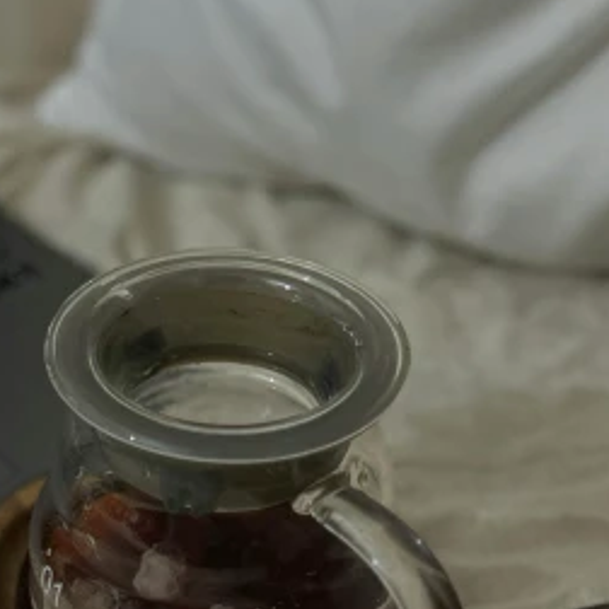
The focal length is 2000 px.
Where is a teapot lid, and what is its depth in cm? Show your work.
Position in the image: (225, 358)
Edges: (47, 354), (404, 363)
Apparent size = √((404 − 47)² + (363 − 354)²) = 357 px
Physical size ≈ 8.1 cm
Depth = focal length × physical size / apparent size = 2000 × 8.1 / 357 = 45.4 cm
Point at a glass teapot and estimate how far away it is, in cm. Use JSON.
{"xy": [235, 520], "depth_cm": 42.5}
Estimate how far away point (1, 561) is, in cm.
50.5
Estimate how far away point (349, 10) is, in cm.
58.8
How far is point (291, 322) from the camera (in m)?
0.452
